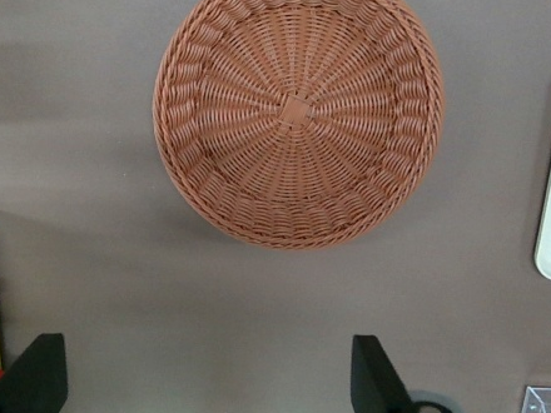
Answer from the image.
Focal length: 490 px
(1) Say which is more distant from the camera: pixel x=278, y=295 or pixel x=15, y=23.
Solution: pixel x=278, y=295
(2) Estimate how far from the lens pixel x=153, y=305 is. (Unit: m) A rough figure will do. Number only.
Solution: 0.62
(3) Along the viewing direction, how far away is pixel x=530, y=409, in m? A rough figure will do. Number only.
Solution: 0.67
